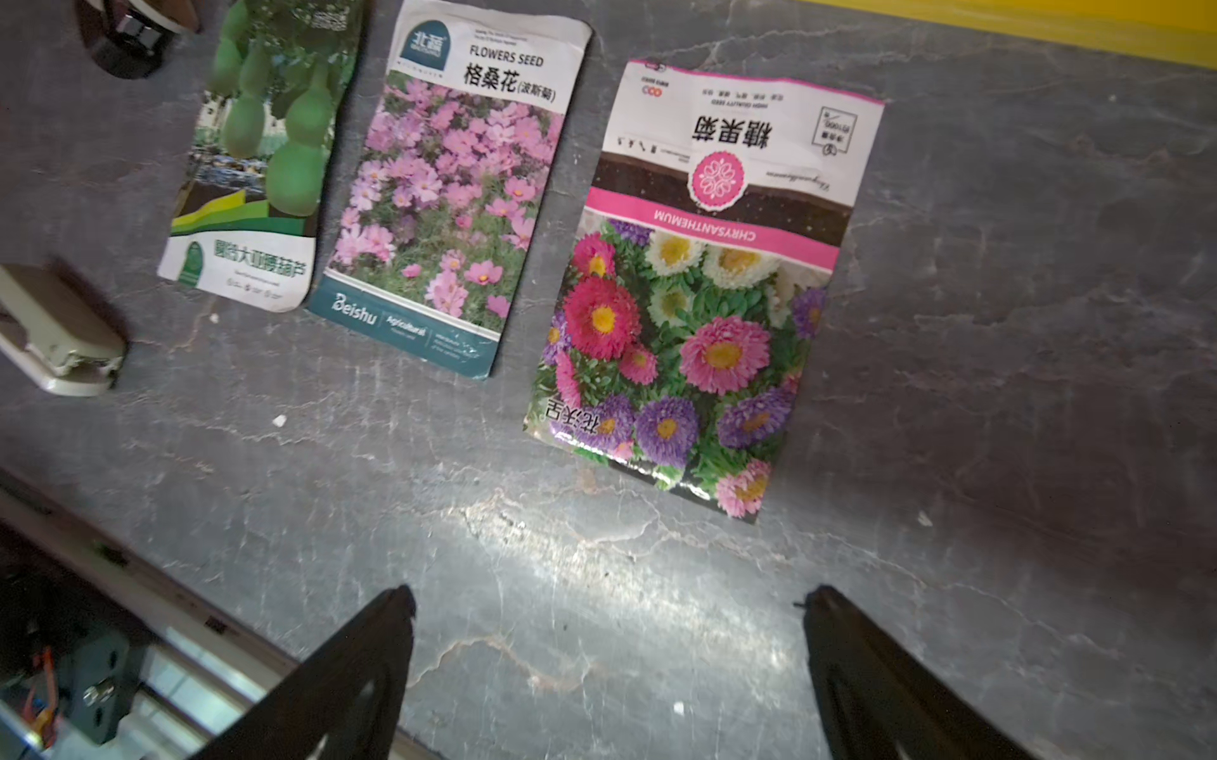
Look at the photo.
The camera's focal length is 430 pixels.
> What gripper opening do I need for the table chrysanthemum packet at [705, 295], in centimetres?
11 cm
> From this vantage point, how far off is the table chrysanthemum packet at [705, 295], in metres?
0.19 m
